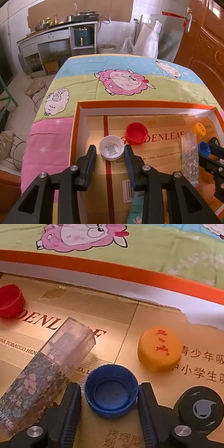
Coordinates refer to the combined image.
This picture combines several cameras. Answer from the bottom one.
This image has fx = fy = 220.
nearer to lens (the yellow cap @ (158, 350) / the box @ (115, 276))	the yellow cap
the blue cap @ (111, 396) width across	31 millimeters
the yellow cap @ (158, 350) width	29 millimeters
